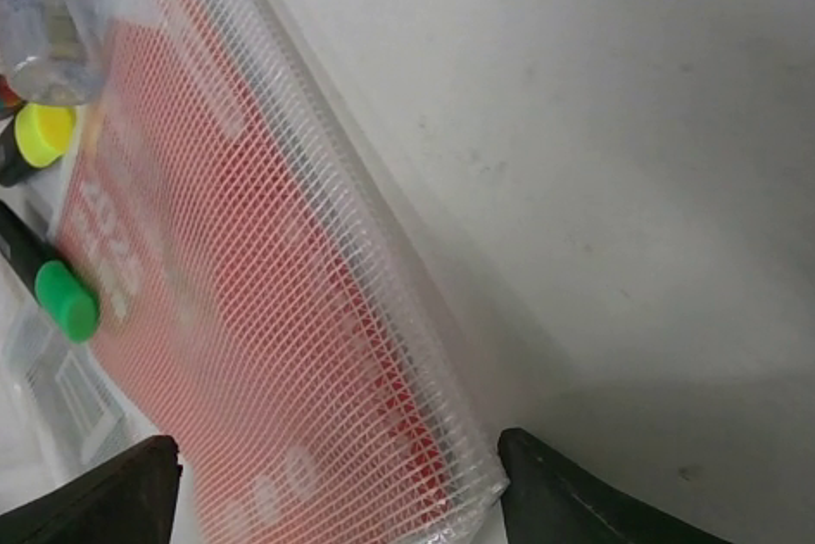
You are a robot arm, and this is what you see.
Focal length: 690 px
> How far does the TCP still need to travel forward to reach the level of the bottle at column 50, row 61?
0.141 m
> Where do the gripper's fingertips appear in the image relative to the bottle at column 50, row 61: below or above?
below
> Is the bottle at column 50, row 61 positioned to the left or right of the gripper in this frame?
left
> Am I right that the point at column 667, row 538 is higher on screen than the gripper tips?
no
